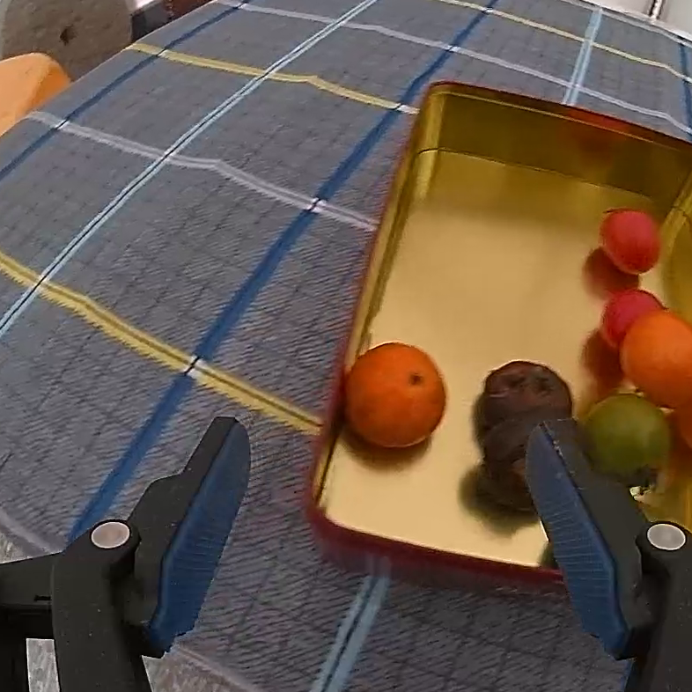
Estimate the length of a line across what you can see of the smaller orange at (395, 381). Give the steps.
Real size ≈ 3.8 cm
Endpoints: (395, 342), (395, 448)
Size in the image = 448 - 342 = 106 px
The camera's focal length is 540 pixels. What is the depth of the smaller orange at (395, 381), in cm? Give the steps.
Depth = focal length · real size / size in the image = 540 · 3.8 / 106 = 19.4 cm
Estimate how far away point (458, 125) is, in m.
0.294
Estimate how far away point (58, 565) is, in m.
0.062
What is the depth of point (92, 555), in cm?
6.5
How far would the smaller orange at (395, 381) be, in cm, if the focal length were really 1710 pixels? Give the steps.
Depth = focal length · real size / size in the image = 1710 · 3.8 / 106 = 61.3 cm
